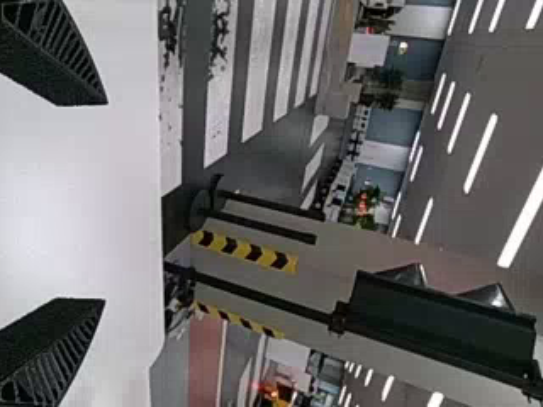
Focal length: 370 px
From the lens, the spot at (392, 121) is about 47.7 ft away.
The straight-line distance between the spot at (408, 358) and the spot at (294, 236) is 3.7 ft.
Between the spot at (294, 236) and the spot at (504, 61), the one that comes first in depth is the spot at (294, 236).
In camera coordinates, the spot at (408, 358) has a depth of 8.4 ft.
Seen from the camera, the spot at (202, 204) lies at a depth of 8.8 ft.
